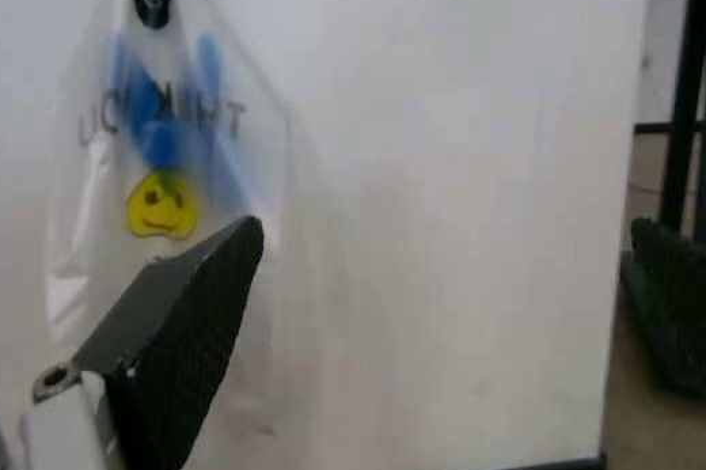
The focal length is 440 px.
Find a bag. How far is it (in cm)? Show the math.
Position in the image: (173, 131)
Opposite edges: (53, 134), (287, 148)
Size in pixels = √((287 − 53)² + (148 − 134)²) = 234 px
True size ≈ 24.0 cm
Depth = focal length × true size ÷ size in pixels = 440 × 24.0 ÷ 234 = 45.1 cm
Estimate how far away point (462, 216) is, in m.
0.528
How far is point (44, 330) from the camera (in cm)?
49.7
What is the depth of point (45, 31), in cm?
43.3
